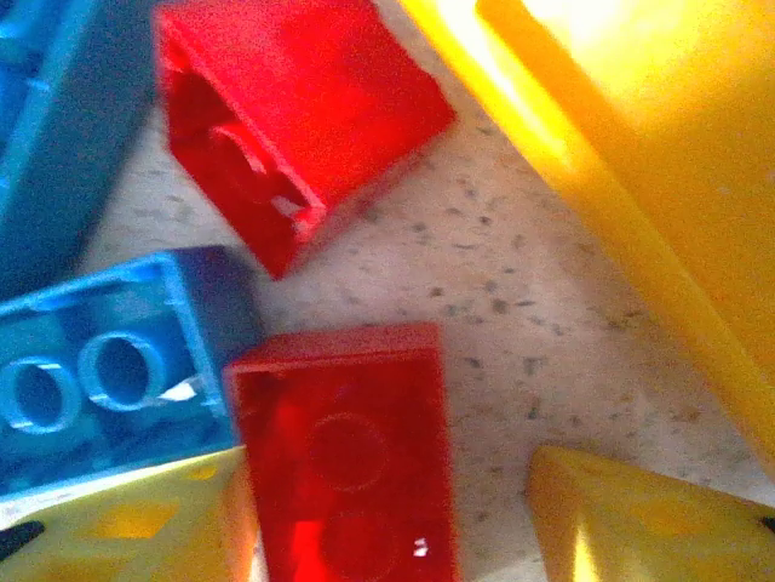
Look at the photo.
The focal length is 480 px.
Query: Does the blue brick at (110, 377) sit on the left-hand side of the gripper in this picture? Yes or no?
Result: Yes
Query: How far are the pincers' tips from the yellow bin at (678, 182)? (in inches)
Result: 2.8
Query: Which side of the fingers is the red brick at (345, 450) on, and how far over? (in inches) Count right as positive.
Result: -0.3
Query: From the gripper's perspective, how far above or below its aim is the blue brick at (110, 377)? (in inches) Count up as positive.
Result: 1.1
Query: Identify whether the end effector should move up or down in the wrist image to point at the red brick at (345, 450).
Result: up
